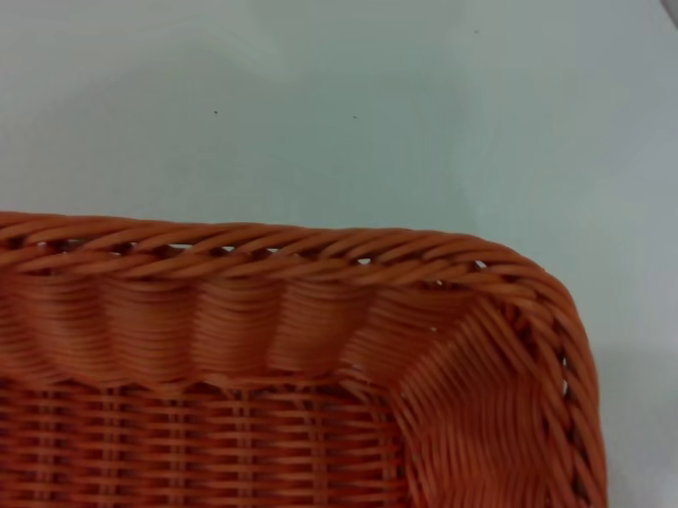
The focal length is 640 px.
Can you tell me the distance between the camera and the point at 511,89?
30.7cm

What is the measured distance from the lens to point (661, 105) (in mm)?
330

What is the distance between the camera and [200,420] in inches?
9.40

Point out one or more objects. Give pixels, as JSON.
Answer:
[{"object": "orange basket", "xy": [318, 339]}, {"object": "table", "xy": [318, 95]}]

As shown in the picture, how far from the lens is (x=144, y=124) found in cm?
26.6

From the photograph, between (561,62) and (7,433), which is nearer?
(7,433)

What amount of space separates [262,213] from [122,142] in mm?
63

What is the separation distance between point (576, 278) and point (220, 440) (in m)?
0.168

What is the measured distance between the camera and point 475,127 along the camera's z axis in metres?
0.297

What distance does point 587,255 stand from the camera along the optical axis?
0.964ft

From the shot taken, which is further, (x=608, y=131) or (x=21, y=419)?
(x=608, y=131)

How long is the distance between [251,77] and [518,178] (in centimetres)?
12.8

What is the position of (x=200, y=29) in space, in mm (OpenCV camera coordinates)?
(-63, -99, 282)

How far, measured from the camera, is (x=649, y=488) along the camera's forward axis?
27.2 cm

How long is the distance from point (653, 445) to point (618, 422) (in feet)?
0.060

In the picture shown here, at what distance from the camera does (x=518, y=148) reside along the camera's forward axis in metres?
0.300

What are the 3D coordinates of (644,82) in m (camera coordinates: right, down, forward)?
(0.152, -0.089, 0.330)
